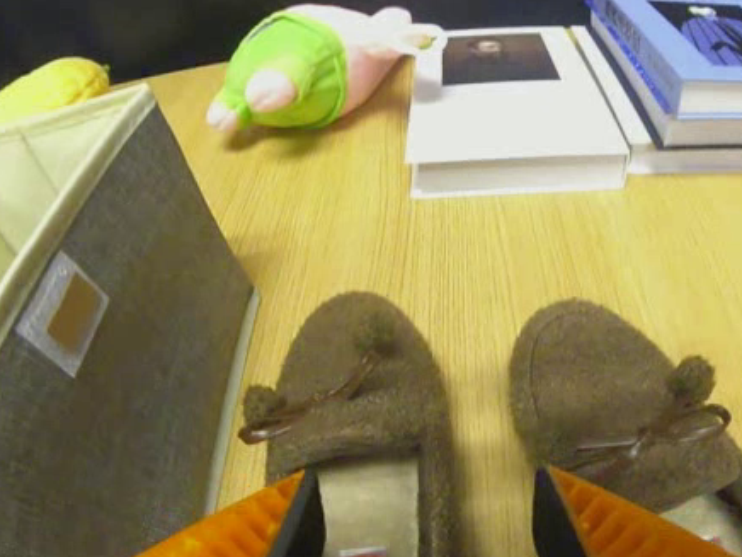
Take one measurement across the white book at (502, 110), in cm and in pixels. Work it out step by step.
Real size ≈ 16.3 cm
Opposite edges: (409, 115), (608, 106)
Size in pixels = sqrt((608 - 409)^2 + (115 - 106)^2) = 199 px
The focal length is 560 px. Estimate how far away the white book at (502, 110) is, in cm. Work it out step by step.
Depth = focal length * real size / size in pixels = 560 * 16.3 / 199 = 45.9 cm
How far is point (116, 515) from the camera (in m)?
0.171
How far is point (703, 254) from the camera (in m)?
0.338
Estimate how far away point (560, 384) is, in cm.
21.8
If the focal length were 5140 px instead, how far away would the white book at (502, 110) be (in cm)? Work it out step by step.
Depth = focal length * real size / size in pixels = 5140 * 16.3 / 199 = 421.0 cm
